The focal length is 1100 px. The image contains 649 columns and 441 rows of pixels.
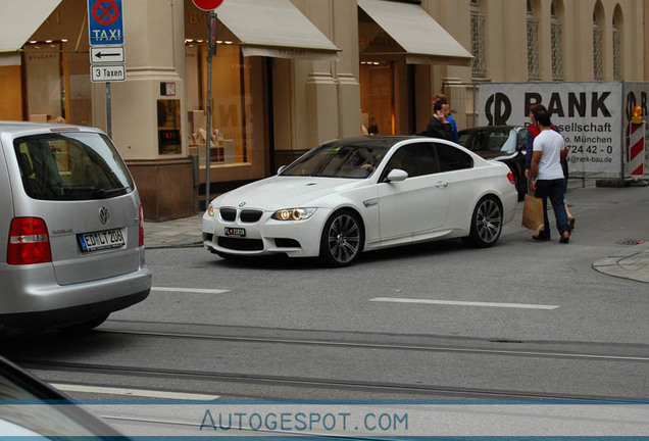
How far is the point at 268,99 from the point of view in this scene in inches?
850

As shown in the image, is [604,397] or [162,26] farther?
[162,26]

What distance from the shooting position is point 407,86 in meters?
27.1

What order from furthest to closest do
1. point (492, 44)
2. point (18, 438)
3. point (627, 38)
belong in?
point (627, 38)
point (492, 44)
point (18, 438)

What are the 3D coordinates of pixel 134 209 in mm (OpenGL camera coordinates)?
(-1416, 80, -8164)

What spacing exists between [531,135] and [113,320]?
8.14 meters

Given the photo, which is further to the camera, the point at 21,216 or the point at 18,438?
the point at 21,216

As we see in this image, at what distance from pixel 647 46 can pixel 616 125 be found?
2201 centimetres

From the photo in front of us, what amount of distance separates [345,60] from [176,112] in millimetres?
5878

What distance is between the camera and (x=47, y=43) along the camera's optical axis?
60.2 feet

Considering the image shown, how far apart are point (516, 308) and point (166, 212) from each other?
9.23 meters

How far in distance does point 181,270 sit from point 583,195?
1195 centimetres

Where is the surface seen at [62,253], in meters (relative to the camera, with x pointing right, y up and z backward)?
(-1.76, -0.22, -7.38)

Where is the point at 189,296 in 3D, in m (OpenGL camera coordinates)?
(-1.27, -0.71, -10.29)

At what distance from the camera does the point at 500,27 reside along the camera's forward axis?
101 ft

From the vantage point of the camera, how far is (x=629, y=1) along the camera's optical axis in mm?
40875

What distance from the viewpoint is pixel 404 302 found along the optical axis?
9797 millimetres

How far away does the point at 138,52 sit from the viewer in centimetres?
1780

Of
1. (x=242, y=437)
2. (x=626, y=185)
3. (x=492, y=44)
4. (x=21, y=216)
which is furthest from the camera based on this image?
(x=492, y=44)

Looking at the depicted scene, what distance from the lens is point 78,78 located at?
18.6 meters

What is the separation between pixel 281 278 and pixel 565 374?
16.0 feet

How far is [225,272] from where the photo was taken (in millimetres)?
11945

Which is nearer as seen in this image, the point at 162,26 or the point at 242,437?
the point at 242,437
